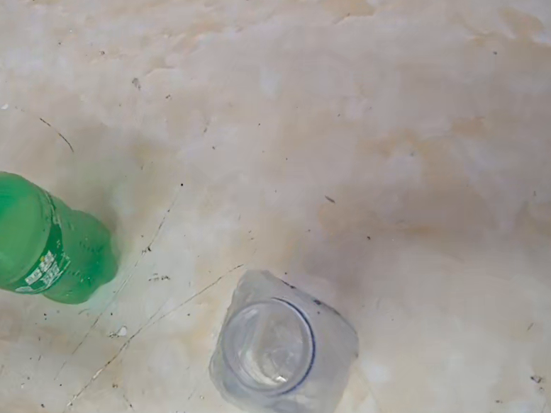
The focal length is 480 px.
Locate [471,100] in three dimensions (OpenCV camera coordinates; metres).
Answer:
(0.122, -0.062, 0.339)

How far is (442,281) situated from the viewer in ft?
1.013

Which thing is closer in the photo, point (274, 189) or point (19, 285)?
point (19, 285)

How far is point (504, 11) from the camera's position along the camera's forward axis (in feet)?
1.161

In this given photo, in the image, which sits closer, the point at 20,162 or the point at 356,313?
the point at 356,313

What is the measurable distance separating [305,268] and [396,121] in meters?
0.110

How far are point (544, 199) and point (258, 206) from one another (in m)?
0.171

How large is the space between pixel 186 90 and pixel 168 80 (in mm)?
19

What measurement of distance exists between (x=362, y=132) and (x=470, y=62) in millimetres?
79

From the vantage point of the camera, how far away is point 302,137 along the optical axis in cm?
34.8

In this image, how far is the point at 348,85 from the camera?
35.4 centimetres

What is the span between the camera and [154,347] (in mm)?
319

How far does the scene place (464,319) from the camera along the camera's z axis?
30.1 cm

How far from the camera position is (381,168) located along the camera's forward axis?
1.096ft

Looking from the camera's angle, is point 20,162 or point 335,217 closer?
point 335,217

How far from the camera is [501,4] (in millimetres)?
356

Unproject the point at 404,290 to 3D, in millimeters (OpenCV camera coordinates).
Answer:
(77, 49, 310)

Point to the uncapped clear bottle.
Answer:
[281,347]
